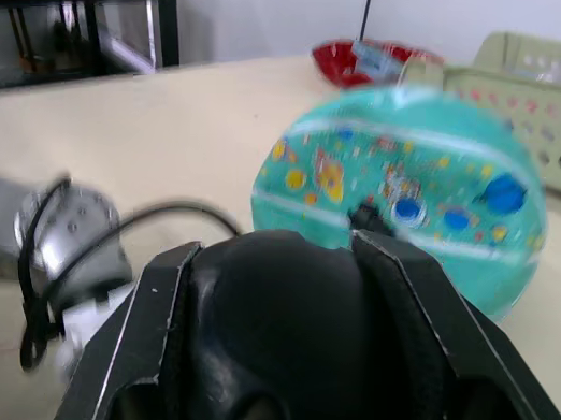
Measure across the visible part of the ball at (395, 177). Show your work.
True size ≈ 15.9 cm
Edge pixels: (282, 134), (545, 235)
Apparent size = √((545 − 282)² + (235 − 134)²) = 282 px
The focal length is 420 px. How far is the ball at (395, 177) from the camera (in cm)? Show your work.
Distance = focal length × true size / apparent size = 420 × 15.9 / 282 = 23.7 cm
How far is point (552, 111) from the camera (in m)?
0.40
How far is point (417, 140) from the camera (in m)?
0.23
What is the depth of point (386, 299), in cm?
7.5
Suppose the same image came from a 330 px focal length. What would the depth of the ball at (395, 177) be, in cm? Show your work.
Distance = focal length × true size / apparent size = 330 × 15.9 / 282 = 18.6 cm
